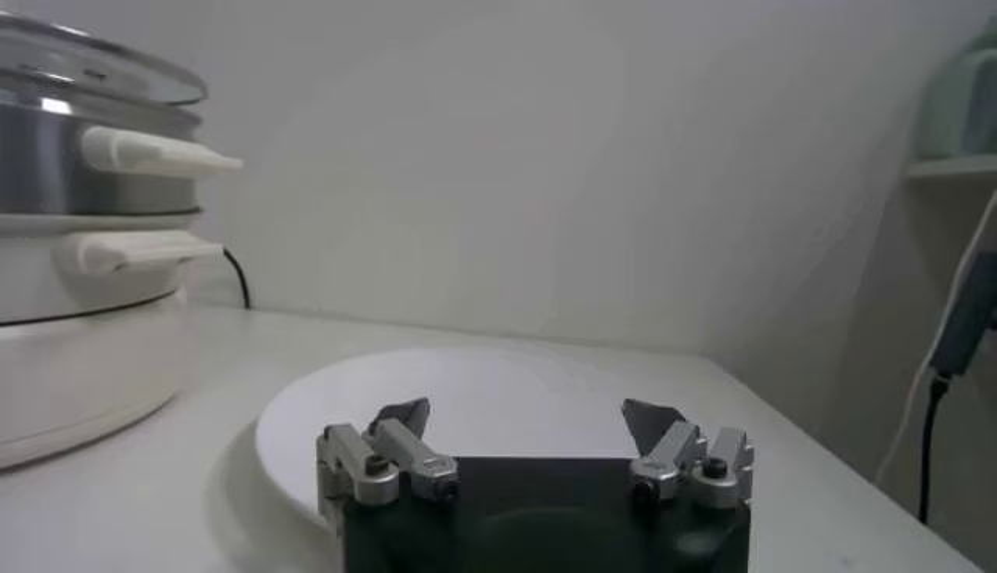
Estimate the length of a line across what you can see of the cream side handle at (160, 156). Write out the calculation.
True size ≈ 2.3 cm
Opposite edges: (158, 176), (163, 137)
Size in the image = √((163 − 158)² + (176 − 137)²) = 39 px
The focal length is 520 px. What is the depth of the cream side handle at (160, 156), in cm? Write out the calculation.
Depth = focal length × true size ÷ size in the image = 520 × 2.3 ÷ 39 = 30.7 cm
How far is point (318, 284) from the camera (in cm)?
69.1
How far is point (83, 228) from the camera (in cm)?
28.6
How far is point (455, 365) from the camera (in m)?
0.485
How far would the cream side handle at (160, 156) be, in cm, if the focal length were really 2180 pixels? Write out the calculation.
Depth = focal length × true size ÷ size in the image = 2180 × 2.3 ÷ 39 = 128.6 cm
